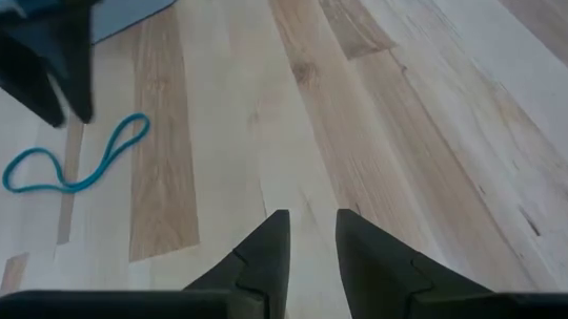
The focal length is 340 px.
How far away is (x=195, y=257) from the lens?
0.202m

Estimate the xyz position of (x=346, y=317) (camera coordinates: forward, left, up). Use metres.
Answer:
(0.171, -0.032, -0.080)

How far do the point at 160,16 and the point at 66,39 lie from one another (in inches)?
6.76

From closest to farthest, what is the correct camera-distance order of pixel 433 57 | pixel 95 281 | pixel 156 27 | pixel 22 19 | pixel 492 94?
pixel 22 19, pixel 95 281, pixel 492 94, pixel 433 57, pixel 156 27

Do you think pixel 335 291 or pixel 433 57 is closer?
pixel 335 291

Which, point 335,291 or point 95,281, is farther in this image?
point 95,281

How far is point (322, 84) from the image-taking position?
258 millimetres

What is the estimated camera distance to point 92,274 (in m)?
0.208

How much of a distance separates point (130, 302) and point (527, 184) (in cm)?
22.0

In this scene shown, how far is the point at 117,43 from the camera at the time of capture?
333 mm

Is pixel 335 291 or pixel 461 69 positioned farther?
pixel 461 69

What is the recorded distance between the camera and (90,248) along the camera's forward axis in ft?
0.714

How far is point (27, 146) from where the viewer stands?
0.914 feet

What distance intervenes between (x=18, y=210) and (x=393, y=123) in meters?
0.274

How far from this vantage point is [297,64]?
27.4 centimetres

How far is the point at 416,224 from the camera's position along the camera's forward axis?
19.1 centimetres

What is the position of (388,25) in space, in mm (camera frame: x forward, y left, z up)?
(281, -86, 110)

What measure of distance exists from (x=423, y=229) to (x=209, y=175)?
13.8cm

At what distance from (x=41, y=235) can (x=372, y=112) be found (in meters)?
0.243

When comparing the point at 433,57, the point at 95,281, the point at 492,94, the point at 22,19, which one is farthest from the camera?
the point at 433,57

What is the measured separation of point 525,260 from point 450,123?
0.300 feet

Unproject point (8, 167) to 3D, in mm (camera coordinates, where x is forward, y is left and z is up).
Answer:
(267, 219, -6)

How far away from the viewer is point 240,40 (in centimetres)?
30.3
